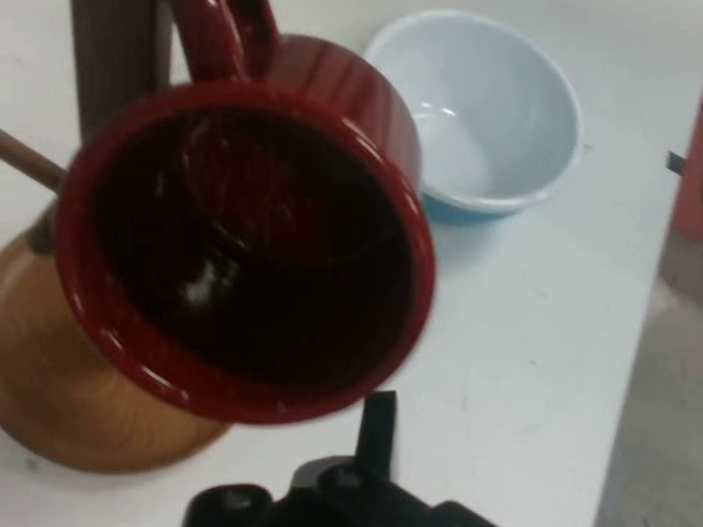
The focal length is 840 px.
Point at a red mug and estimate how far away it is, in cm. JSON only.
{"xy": [244, 253], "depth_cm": 31.0}
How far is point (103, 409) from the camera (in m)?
0.420
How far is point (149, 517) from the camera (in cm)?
41.6
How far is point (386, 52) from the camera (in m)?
0.531
